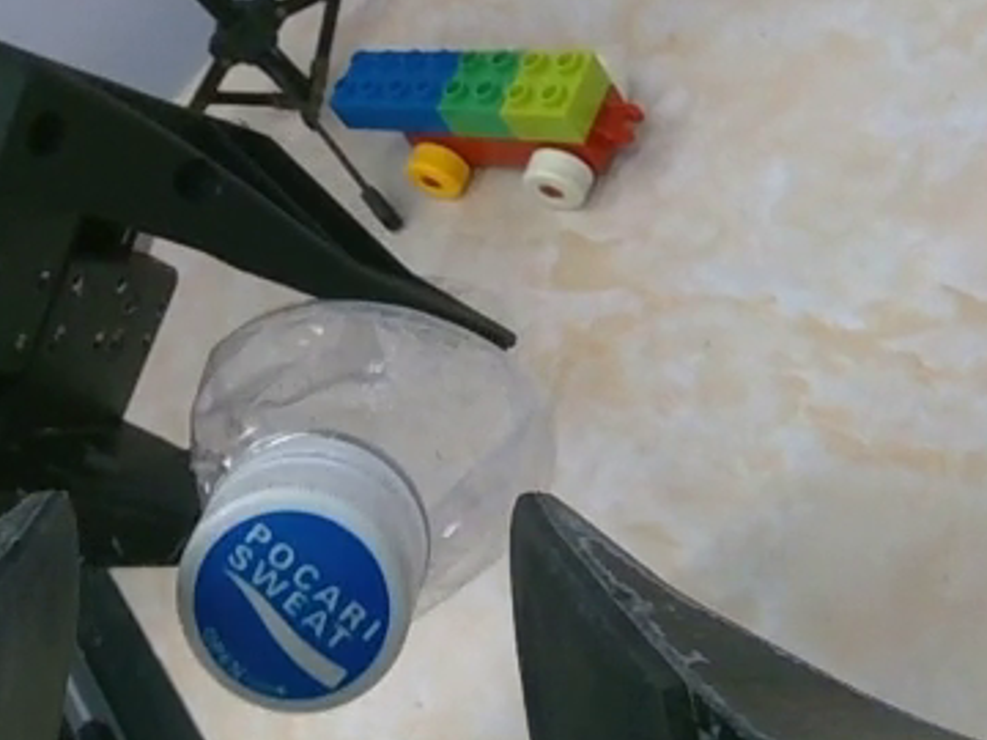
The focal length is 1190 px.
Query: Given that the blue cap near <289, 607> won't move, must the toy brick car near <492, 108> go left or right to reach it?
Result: Left
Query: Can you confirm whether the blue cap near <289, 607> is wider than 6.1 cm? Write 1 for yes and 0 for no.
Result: 0
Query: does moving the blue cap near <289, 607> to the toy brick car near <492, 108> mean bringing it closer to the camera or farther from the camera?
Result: Farther
